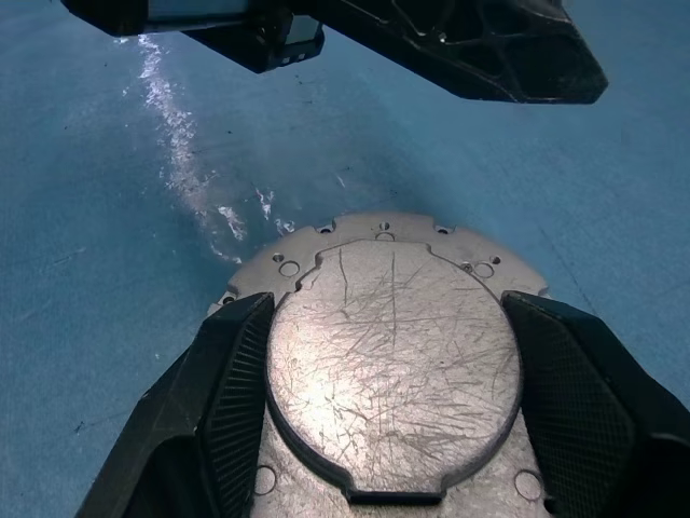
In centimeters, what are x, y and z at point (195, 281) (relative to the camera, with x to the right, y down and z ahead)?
(-5.1, 0.8, 15.0)

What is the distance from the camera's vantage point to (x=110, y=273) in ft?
0.494

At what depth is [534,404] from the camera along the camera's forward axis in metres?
0.083

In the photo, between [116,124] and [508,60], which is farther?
[116,124]

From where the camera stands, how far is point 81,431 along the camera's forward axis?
4.67 inches

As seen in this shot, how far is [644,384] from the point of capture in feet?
0.209

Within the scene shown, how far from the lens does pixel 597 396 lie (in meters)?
0.066

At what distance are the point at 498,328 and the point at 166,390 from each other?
67mm

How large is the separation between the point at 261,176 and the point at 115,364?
93mm

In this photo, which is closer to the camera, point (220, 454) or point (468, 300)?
point (220, 454)

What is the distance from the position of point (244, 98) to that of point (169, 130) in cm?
4.1

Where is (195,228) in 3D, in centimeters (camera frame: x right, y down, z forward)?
(-5.6, -1.2, 16.5)

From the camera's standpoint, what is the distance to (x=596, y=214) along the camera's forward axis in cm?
17.5

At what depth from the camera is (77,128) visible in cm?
19.9

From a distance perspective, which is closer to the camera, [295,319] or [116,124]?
[295,319]

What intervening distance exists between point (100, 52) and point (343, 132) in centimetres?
15.1

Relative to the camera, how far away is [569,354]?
0.241ft

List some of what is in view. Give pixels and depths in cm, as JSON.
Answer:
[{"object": "lid", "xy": [394, 345], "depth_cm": 9.0}]
